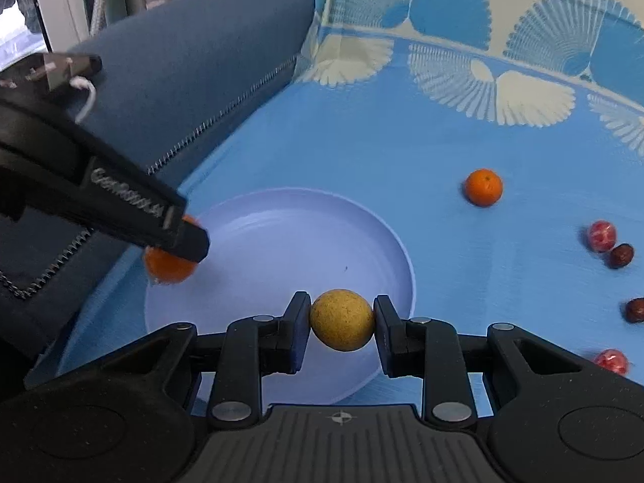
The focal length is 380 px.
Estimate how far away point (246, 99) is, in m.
0.47
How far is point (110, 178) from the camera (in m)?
0.09
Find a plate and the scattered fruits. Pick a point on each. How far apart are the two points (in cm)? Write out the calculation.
Plate: at (296, 225), depth ≈ 33.0 cm
Scattered fruits: at (484, 187), depth ≈ 35.1 cm
Offset across the image ≈ 18.4 cm
Depth offset = 35.1 - 33.0 = 2.1 cm
Total distance = √(offset across the image² + depth offset²) = √(18.4² + 2.1²) = 18.5 cm
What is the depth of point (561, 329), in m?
0.25
